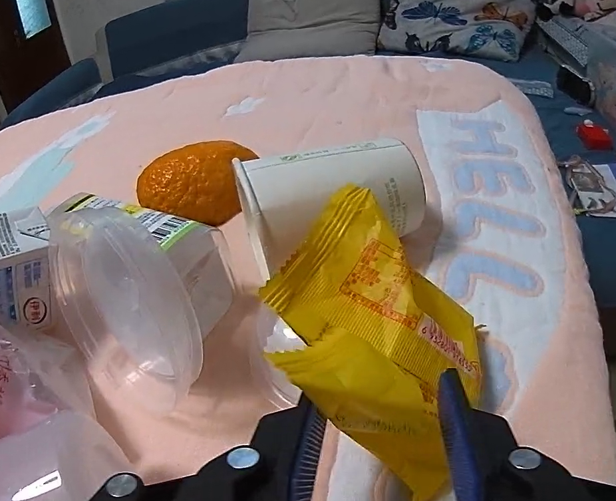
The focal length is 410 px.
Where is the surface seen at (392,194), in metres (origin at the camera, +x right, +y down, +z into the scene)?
(0.039, -0.026, 0.187)

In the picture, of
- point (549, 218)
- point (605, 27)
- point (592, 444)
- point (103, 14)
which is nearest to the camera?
point (592, 444)

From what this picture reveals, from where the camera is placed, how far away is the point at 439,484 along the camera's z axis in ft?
0.392

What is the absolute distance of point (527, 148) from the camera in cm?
28.5

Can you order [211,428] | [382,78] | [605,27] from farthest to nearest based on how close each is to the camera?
[605,27]
[382,78]
[211,428]

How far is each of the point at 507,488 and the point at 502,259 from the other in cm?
16.1

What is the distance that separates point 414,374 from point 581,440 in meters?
0.089

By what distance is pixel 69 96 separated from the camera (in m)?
1.747

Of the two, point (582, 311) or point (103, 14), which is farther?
point (103, 14)

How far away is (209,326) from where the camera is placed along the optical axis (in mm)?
197

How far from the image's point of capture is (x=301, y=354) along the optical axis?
0.336 ft

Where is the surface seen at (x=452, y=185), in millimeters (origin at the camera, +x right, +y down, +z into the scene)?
(95, -45, 259)

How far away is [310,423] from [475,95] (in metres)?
0.367

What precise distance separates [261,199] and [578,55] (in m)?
1.402

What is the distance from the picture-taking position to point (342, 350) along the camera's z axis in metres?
0.101

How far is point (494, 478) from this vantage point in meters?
0.066

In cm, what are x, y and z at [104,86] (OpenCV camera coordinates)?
(-116.4, -90.2, 195.3)

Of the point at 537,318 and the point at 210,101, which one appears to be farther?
the point at 210,101

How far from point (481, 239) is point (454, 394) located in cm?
14.2

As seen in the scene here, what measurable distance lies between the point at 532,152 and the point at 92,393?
0.339m

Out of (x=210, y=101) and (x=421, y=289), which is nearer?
(x=421, y=289)

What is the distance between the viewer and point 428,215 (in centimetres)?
23.9

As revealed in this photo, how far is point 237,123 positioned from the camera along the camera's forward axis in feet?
1.259
